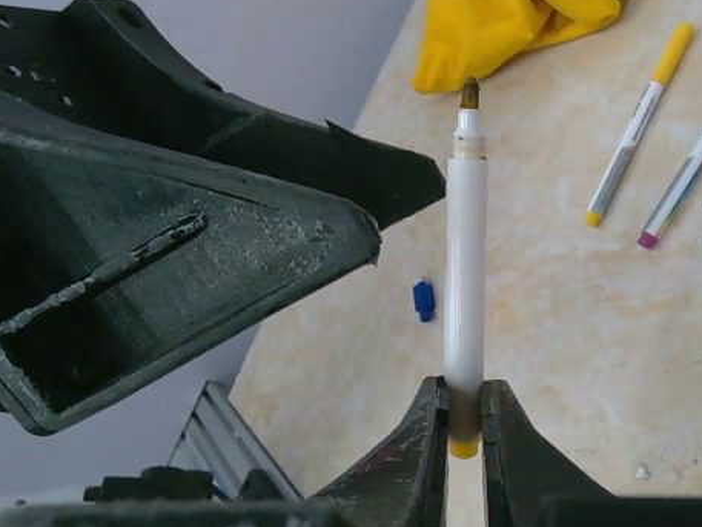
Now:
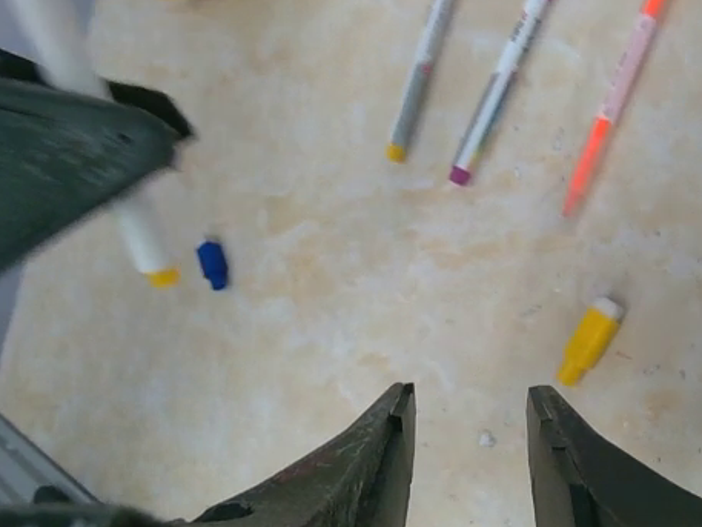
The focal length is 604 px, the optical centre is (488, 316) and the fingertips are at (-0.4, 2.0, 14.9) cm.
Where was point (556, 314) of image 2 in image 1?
out of view
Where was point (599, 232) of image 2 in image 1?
out of view
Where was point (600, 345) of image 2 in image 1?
out of view
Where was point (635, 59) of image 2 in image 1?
out of view
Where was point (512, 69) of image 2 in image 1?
out of view
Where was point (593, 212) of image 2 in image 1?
out of view
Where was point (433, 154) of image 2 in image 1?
[626, 222]
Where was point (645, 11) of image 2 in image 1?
out of view
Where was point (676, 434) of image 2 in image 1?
out of view
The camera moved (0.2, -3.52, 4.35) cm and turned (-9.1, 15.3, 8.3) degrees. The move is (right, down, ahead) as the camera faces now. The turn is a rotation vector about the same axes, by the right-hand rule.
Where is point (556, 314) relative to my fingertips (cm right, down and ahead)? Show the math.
Match in image 1: out of view, so can't triangulate
Depth ≈ 27.5 cm
Right of the camera = (x − centre x) × depth / focal length = (556 − 488) × 27.5 / 604 = 3.1 cm
Down from the camera = (y − centre y) × depth / focal length = (314 − 316) × 27.5 / 604 = -0.1 cm
From the fingertips = (right, down, depth) − fingertips = (3.1, -0.1, 27.5) − (-0.4, 2.0, 14.9) = (3.5, -2.1, 12.6) cm
Between the fingers? no
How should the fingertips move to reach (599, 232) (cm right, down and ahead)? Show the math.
Match in image 1: out of view, so can't triangulate
Depth ≈ 26.9 cm
Right of the camera = (x − centre x) × depth / focal length = (599 − 488) × 26.9 / 604 = 4.9 cm
Down from the camera = (y − centre y) × depth / focal length = (232 − 316) × 26.9 / 604 = -3.7 cm
From the fingertips = (right, down, depth) − fingertips = (4.9, -3.7, 26.9) − (-0.4, 2.0, 14.9) = (5.3, -5.7, 12.0) cm
Between the fingers? no
